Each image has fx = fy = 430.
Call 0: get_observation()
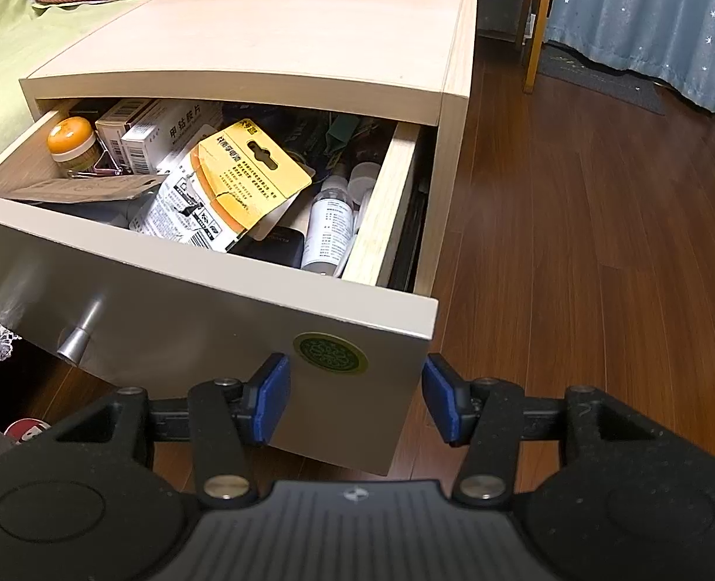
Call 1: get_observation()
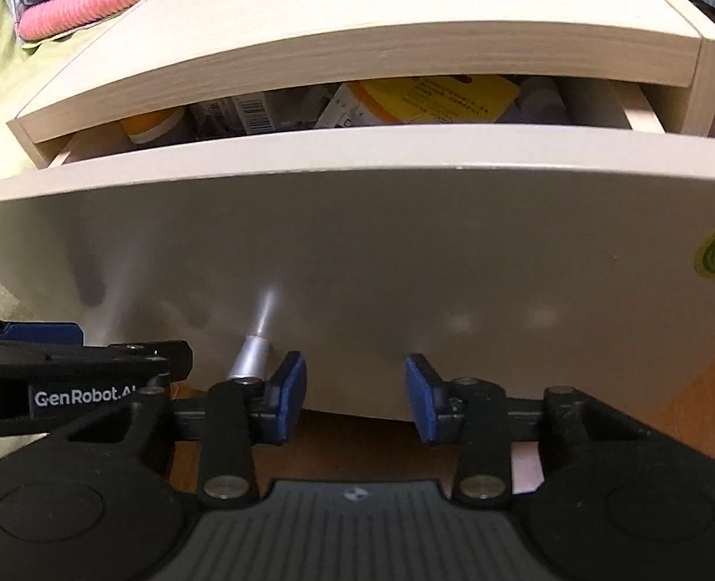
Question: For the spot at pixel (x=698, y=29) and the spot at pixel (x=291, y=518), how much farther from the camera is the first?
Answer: by 0.051 m

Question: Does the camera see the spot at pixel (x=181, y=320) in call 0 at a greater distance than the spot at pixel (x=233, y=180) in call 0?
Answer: No.

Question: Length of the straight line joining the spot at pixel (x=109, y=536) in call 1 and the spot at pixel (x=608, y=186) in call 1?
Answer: About 0.103 m, straight-line.

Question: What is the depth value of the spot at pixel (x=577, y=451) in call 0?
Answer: It's roughly 0.064 m from the lens.

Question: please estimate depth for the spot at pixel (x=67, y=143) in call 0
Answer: Around 0.286 m.

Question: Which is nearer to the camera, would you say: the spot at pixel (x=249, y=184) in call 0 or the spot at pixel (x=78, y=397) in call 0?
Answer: Should be the spot at pixel (x=249, y=184) in call 0.

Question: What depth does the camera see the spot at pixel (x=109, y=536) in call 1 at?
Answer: I'd say 0.043 m.

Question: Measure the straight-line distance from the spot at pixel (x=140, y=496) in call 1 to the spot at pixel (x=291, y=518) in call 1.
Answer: Around 0.022 m.

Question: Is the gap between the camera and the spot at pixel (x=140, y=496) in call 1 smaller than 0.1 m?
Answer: Yes.

